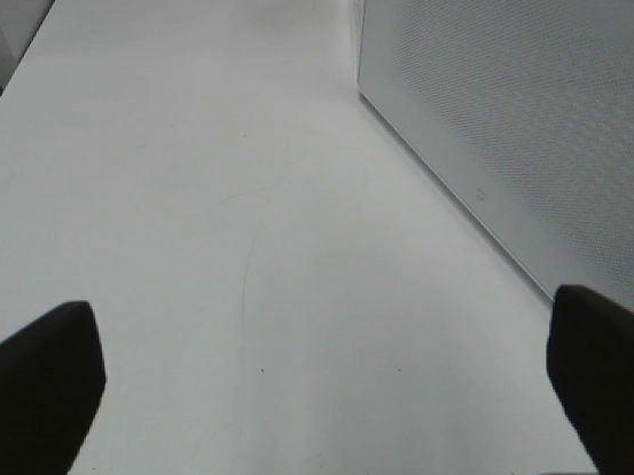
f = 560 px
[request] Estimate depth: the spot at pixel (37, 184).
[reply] 0.470 m
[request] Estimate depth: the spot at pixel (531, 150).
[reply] 0.360 m
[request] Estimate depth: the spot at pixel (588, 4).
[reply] 0.283 m
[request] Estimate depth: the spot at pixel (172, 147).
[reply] 0.497 m
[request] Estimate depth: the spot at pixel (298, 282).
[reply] 0.414 m
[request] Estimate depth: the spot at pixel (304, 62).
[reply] 0.569 m
